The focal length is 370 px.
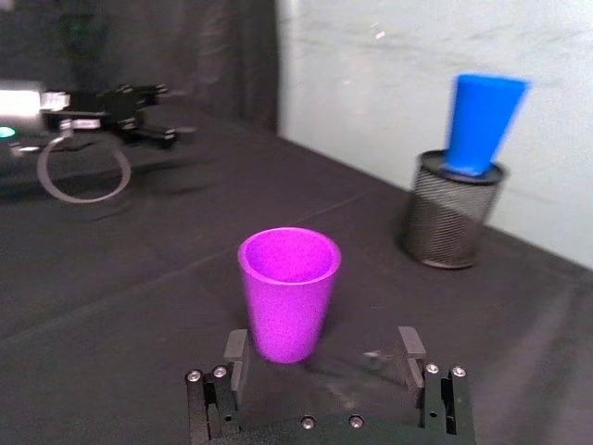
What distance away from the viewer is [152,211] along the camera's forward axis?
17.18 inches

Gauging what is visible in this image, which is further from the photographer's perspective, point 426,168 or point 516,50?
point 516,50

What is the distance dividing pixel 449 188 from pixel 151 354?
0.284m

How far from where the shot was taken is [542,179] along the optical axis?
2.050 ft

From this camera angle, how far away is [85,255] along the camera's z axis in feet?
1.166

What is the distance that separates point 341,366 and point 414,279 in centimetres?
13.3

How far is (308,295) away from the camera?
0.716 ft

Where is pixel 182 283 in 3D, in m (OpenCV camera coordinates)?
(-0.103, 0.054, 0.329)

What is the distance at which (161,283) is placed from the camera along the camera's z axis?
32.7cm

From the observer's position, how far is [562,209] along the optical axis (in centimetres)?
61.4

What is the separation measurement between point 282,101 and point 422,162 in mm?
856

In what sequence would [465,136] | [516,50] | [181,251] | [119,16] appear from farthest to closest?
[119,16] > [516,50] > [181,251] > [465,136]

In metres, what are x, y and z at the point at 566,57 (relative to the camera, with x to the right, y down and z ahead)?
(0.412, -0.252, 0.551)

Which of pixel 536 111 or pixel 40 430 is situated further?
pixel 536 111

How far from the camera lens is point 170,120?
77.8cm

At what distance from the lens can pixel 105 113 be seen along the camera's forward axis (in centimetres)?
38.4

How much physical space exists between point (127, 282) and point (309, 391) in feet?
0.624

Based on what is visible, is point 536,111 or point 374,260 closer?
point 374,260

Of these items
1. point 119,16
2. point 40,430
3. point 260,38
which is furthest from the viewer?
point 260,38

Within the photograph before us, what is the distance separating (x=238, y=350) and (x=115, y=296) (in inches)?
8.21

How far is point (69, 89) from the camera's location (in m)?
0.731

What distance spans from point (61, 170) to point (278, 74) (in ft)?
2.159

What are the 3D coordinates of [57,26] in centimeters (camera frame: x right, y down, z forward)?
(-45.0, -37.3, 68.5)
